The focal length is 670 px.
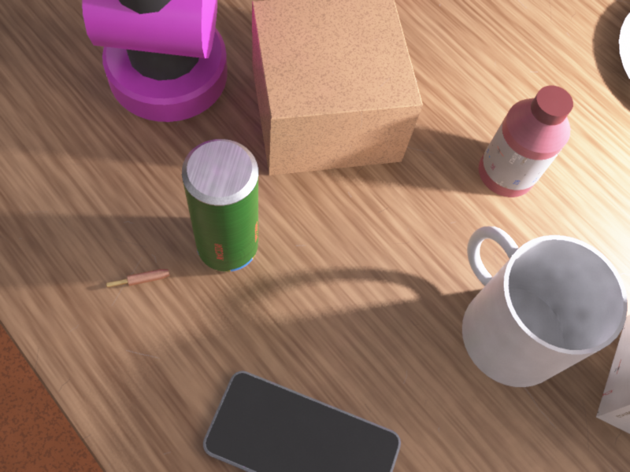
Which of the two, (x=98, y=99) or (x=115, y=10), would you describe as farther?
(x=98, y=99)

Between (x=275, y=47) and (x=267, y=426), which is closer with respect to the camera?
(x=267, y=426)

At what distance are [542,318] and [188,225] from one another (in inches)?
12.53

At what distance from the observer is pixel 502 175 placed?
1.982ft

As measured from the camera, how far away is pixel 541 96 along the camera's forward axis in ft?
1.77

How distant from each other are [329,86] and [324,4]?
88 millimetres

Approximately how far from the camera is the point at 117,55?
2.033 ft

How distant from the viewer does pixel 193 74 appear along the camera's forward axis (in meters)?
0.62

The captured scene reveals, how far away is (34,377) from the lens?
4.006 ft

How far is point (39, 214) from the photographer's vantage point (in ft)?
1.92

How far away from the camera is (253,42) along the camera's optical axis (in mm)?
615

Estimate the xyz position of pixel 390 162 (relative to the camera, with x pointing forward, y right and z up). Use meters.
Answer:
(0.634, 0.072, 0.069)

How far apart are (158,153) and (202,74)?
0.275 ft

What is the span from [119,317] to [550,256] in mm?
349

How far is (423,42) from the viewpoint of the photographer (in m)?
0.70

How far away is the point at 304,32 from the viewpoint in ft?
1.89

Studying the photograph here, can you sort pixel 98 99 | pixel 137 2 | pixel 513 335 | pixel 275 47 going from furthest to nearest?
pixel 98 99 > pixel 275 47 > pixel 137 2 > pixel 513 335

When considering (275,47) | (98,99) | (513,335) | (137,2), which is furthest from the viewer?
(98,99)

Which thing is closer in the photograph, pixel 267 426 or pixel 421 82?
pixel 267 426

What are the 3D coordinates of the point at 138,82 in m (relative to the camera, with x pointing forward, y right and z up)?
(0.609, -0.160, 0.139)

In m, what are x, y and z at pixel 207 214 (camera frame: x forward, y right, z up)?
(0.475, -0.076, 0.015)

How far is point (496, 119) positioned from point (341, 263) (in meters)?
0.22

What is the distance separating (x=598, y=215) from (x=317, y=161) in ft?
0.88
